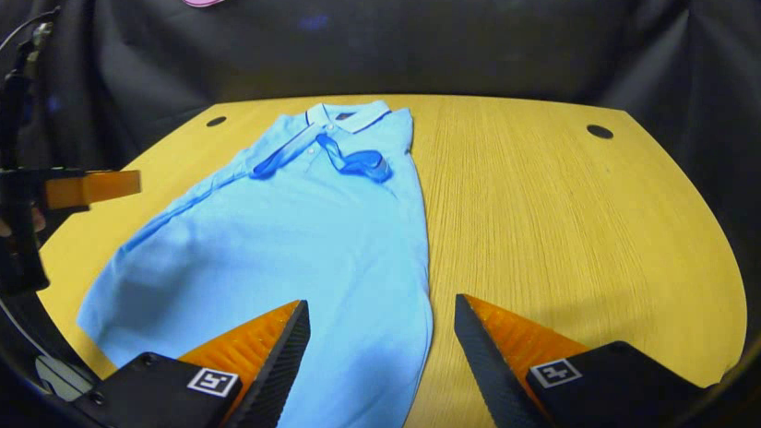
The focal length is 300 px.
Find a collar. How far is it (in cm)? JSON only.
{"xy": [323, 114], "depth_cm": 57.4}
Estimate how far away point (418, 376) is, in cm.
16.4
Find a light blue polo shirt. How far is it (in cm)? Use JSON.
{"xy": [298, 225], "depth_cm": 31.5}
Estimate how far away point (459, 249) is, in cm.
26.4
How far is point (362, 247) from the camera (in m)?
0.28
